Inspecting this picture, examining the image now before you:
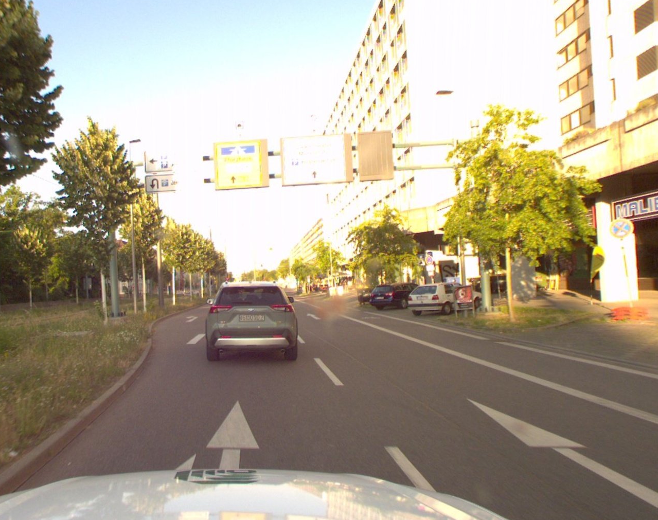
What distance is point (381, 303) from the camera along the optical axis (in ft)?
97.5

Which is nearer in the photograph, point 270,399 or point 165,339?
point 270,399

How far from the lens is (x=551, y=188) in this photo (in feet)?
54.4

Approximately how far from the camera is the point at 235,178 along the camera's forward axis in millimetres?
19944

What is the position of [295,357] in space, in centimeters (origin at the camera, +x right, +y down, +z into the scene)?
(-72, 183, 951)

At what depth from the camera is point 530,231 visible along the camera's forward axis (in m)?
16.5

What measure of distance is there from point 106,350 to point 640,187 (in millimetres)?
23163

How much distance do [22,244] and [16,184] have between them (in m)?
32.1

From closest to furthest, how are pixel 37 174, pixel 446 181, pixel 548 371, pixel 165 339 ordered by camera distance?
pixel 37 174 → pixel 548 371 → pixel 165 339 → pixel 446 181

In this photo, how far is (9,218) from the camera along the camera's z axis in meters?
50.5

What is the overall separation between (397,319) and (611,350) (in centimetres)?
1097

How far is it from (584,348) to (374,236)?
72.9 feet

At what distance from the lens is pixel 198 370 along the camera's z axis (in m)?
8.89

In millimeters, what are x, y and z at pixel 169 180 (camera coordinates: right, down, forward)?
(-6573, -3233, 19505)

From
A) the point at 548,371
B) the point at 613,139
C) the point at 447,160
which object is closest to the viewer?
the point at 548,371

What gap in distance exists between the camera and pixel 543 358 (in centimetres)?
1115

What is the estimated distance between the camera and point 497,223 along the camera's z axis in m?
17.5

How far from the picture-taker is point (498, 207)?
18519 mm

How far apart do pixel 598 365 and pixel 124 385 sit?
830 cm

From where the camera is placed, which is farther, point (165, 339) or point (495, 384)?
point (165, 339)

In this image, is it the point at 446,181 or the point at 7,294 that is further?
the point at 7,294

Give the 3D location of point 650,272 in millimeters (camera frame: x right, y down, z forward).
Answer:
(16627, 790, 32155)

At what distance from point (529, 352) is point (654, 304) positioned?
38.3 feet
